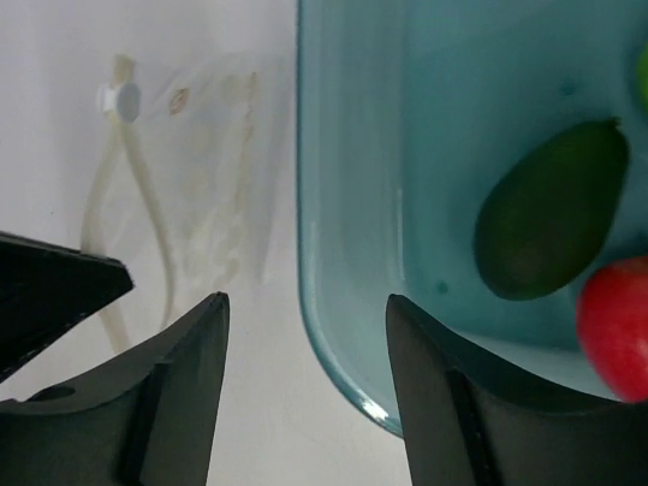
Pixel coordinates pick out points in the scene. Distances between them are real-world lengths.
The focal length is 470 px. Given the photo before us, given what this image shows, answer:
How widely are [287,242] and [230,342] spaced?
100 millimetres

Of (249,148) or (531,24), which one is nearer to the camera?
(531,24)

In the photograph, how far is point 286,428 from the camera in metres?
0.366

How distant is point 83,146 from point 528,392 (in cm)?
45.0

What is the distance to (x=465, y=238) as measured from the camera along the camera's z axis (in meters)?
0.294

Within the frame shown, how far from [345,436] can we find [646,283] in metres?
0.223

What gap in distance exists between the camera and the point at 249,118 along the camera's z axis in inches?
13.78

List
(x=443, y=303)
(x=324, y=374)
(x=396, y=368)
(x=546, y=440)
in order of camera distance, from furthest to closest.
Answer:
(x=324, y=374), (x=443, y=303), (x=396, y=368), (x=546, y=440)

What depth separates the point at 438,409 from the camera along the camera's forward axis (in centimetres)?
9.2

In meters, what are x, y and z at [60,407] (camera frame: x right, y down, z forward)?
(-0.036, 0.022, 0.063)

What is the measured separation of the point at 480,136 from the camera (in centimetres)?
28.4

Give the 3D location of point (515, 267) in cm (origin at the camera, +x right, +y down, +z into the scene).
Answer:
(9.4, 1.2, 23.3)

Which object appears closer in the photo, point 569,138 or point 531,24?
point 569,138

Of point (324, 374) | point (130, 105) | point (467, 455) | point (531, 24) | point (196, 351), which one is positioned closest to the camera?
point (467, 455)

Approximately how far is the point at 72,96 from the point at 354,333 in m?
0.336

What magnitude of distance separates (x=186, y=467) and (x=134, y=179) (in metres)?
0.350

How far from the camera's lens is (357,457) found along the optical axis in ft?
1.124

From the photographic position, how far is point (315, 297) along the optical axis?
0.813ft

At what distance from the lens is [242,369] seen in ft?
1.240

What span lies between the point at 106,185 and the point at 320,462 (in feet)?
0.982

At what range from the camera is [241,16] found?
0.344m

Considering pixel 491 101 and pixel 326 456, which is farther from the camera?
pixel 326 456

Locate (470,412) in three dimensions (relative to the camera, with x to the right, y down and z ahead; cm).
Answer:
(2.3, 2.6, 7.4)
